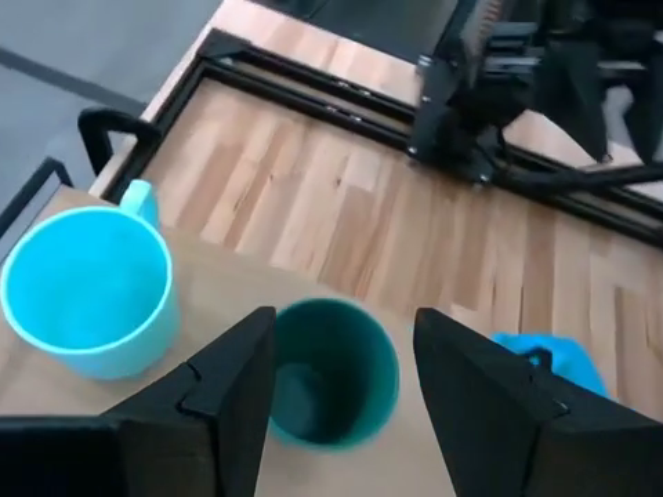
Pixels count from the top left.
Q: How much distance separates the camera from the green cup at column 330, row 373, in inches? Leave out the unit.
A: 12.6
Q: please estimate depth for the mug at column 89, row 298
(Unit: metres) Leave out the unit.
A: 0.309
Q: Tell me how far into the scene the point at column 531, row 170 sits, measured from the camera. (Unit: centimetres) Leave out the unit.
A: 67.7
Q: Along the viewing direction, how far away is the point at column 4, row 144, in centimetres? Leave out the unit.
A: 138.9
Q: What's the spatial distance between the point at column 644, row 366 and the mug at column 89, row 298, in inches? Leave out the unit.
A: 25.2
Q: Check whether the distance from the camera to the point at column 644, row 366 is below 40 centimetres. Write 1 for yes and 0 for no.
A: 0
